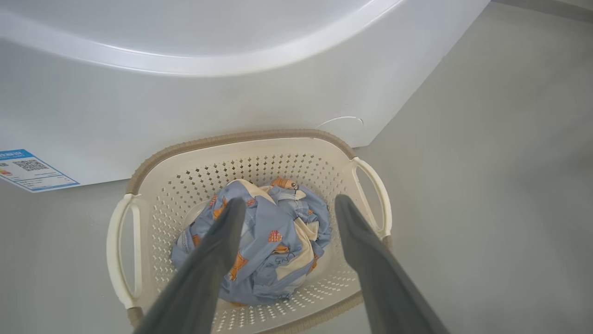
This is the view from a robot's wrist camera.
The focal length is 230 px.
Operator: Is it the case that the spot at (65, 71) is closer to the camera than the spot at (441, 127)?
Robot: yes
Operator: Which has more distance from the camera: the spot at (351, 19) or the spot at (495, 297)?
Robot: spot at (495, 297)
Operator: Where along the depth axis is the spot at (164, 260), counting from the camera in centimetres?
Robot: 28.1
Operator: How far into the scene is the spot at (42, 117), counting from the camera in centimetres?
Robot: 20.8
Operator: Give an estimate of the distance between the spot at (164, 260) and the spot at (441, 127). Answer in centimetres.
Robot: 65.3
